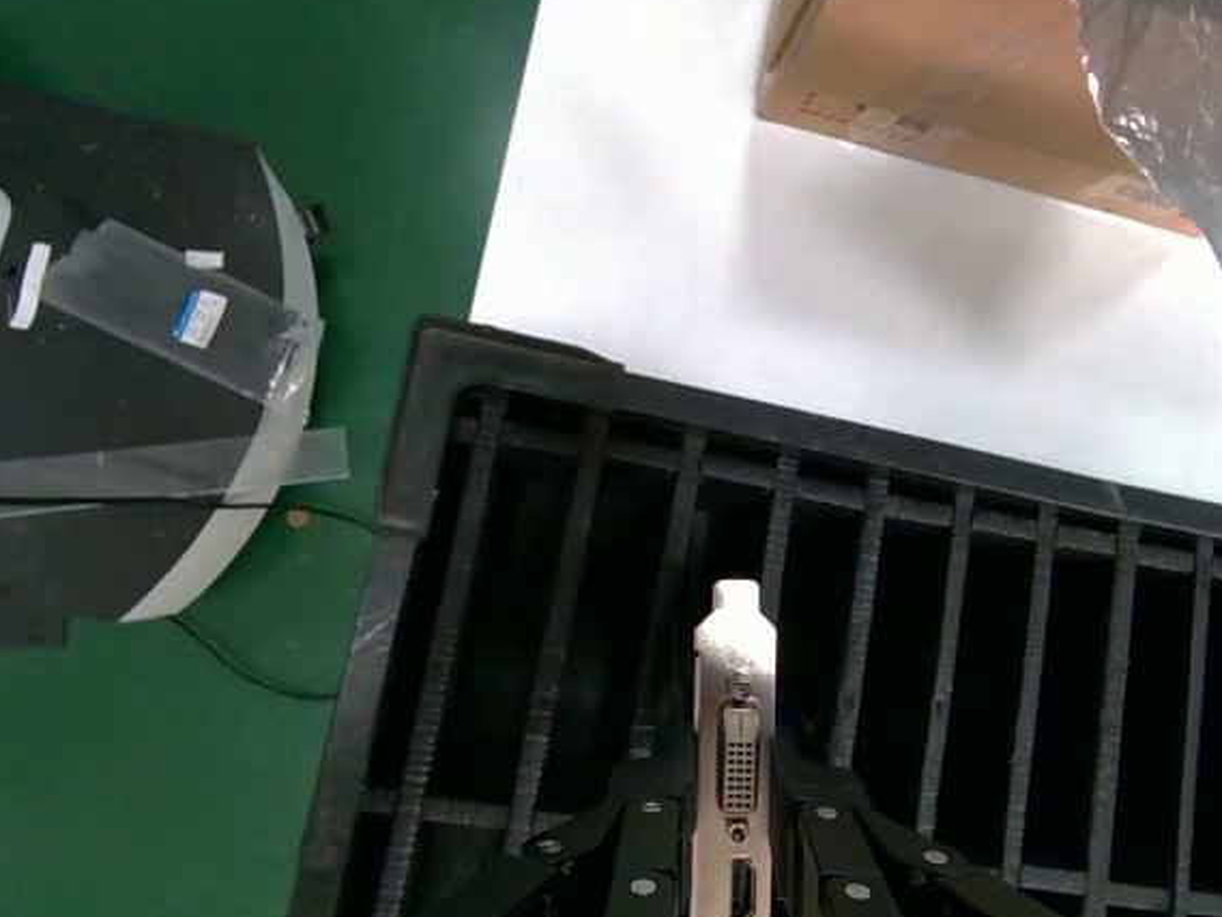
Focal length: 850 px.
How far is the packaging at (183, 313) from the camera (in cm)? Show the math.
True size: about 9.1 cm
Edge pixels: (164, 355), (203, 272)
Apparent size = sqrt((203 - 164)^2 + (355 - 272)^2) = 92 px
Depth = focal length * true size / apparent size = 850 * 9.1 / 92 = 84.1 cm
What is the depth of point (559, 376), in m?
0.31
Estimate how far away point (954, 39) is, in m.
0.39
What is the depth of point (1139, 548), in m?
0.37
